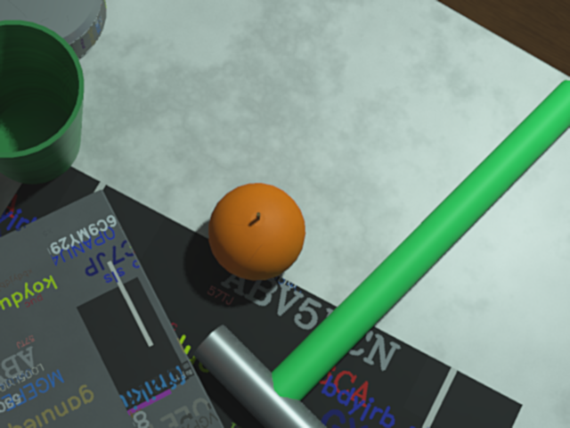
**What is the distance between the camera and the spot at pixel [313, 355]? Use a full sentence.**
In this image, the depth of the spot at pixel [313, 355] is roughly 70.2 centimeters.

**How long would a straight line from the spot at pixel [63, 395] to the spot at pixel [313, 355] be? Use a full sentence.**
From the spot at pixel [63, 395] to the spot at pixel [313, 355] it is 15.4 centimeters.

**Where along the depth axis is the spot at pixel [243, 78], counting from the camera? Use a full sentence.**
The estimated depth of the spot at pixel [243, 78] from the camera is 78.1 centimeters.

